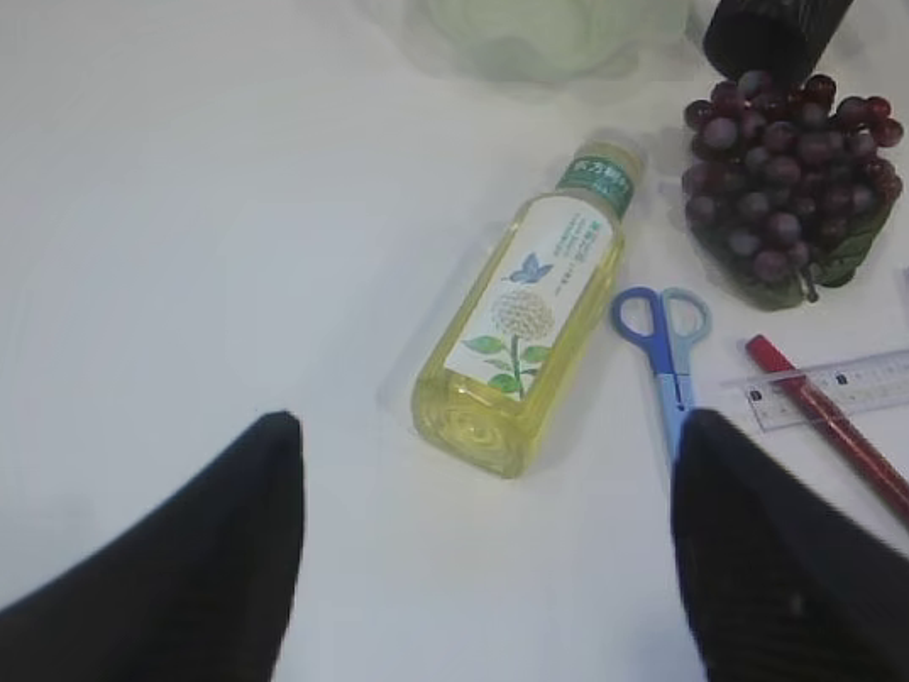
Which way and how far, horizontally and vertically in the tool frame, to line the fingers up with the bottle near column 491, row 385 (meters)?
0.004 m to the right; 0.108 m down.
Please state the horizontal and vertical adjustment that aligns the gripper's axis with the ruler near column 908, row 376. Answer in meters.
0.224 m to the right; 0.149 m down.
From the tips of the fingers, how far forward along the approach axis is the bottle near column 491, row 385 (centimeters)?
Approx. 20.8 cm.
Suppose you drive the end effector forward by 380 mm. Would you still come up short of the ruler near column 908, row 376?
No.
